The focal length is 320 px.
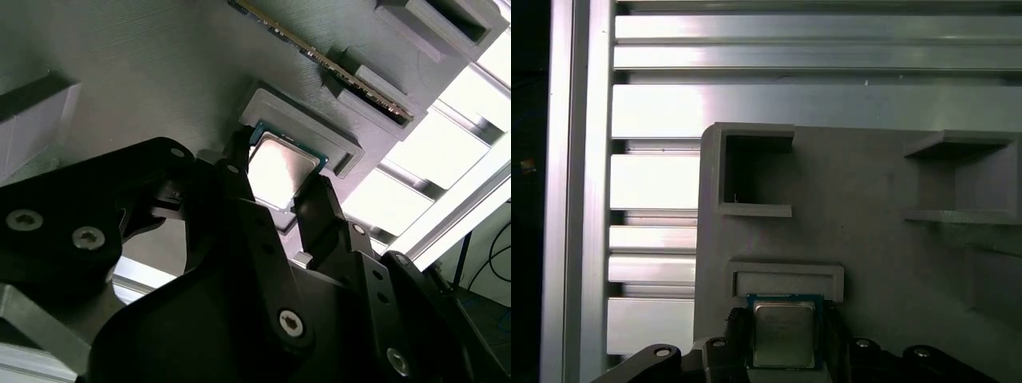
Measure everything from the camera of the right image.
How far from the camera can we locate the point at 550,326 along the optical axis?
174 mm

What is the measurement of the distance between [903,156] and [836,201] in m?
0.04

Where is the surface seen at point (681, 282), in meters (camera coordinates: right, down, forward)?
(-0.047, 0.049, 0.174)

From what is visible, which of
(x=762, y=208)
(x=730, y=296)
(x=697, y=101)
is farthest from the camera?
(x=697, y=101)

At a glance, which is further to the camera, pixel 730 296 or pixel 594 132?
pixel 594 132

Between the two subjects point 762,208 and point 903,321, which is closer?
point 762,208

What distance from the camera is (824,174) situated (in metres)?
0.17

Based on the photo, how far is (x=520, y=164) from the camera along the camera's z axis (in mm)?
1047

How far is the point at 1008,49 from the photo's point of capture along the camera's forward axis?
0.572 feet

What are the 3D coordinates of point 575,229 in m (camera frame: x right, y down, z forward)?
(-0.108, 0.019, 0.176)

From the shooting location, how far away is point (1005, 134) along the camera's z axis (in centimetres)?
12.9

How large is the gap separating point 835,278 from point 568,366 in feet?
0.51

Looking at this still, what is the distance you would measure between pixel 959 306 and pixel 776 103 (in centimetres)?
14.6

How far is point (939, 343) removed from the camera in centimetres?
16.4

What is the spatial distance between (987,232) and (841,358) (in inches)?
4.39

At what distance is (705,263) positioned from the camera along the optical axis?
0.17m

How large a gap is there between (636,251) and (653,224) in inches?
0.72

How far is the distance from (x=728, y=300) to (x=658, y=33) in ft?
0.50

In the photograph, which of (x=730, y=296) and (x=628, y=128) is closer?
(x=730, y=296)

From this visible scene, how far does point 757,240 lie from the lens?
167mm

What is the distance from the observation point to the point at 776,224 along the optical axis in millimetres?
167

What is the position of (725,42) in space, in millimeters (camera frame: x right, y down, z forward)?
(-23, -87, 178)

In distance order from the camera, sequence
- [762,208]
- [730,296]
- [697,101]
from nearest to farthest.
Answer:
1. [762,208]
2. [730,296]
3. [697,101]
